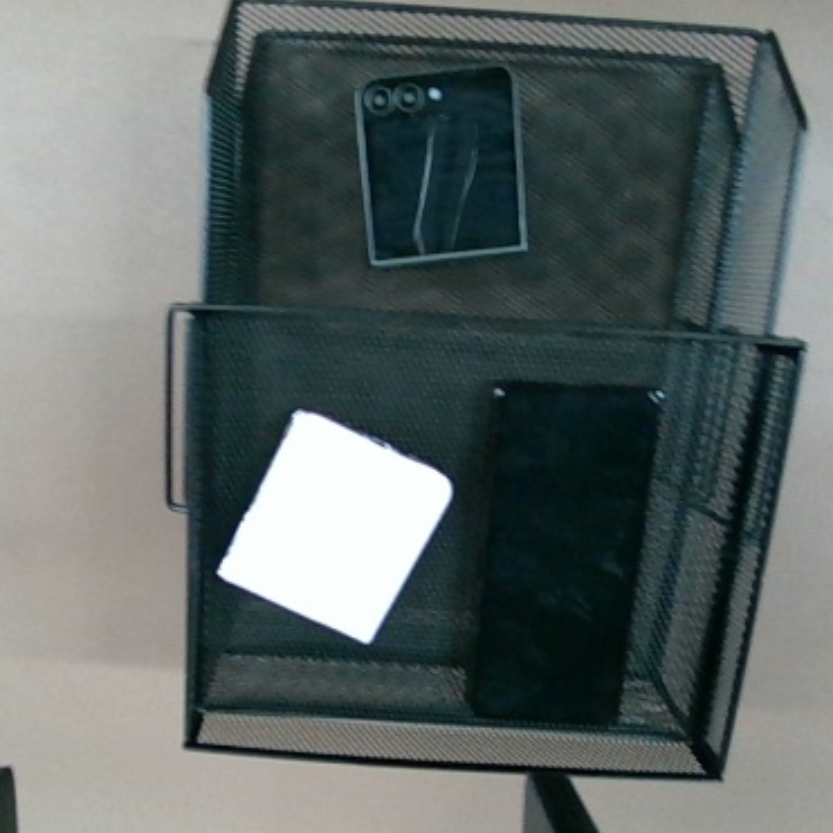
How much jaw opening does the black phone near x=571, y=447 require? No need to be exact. 66 millimetres
